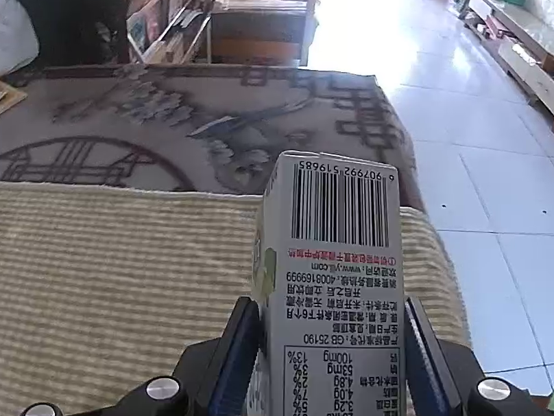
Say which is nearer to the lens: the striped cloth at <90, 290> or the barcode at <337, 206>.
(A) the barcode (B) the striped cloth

(A) the barcode

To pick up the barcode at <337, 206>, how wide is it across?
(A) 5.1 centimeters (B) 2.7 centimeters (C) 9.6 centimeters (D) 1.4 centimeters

(B) 2.7 centimeters

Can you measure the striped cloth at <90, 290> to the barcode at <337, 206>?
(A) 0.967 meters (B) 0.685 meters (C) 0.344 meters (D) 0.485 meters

(C) 0.344 meters

